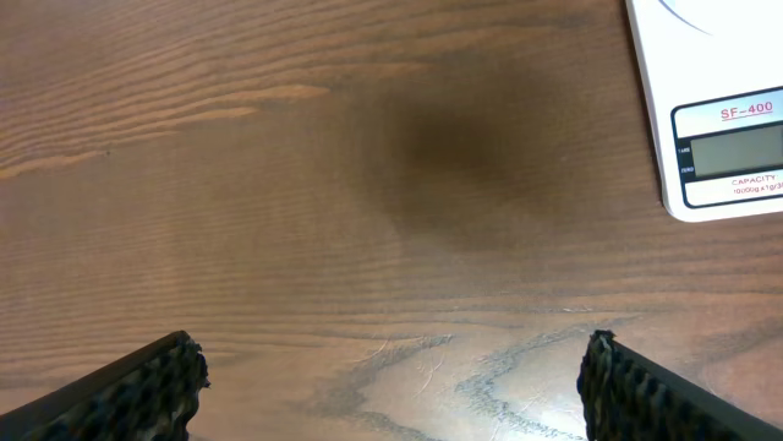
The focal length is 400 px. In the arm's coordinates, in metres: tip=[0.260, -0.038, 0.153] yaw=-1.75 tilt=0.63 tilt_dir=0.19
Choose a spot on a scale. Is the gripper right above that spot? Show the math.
Scale: at (707, 41)
Spot straight below the gripper: (457, 307)
Gap right in the picture ≈ 0.136 m
Gap up in the picture ≈ 0.143 m
Picture right, in the arm's axes = (cos(yaw), sin(yaw)) = (cos(-1.75), sin(-1.75)) = (-0.178, -0.984)
Picture up, in the arm's axes = (-sin(yaw), cos(yaw)) = (0.984, -0.178)
Move = gap right * picture right + gap up * picture up = 0.136 * (-0.178, -0.984) + 0.143 * (0.984, -0.178) = (0.117, -0.159) m
Goal = tip + move = (0.260, -0.038) + (0.117, -0.159) = (0.377, -0.197) m
Length of the move = sqrt(0.117^2 + (-0.159)^2) = 0.197 m
Lined up (within 0.02 m)? 0.197 >= 0.02, so no
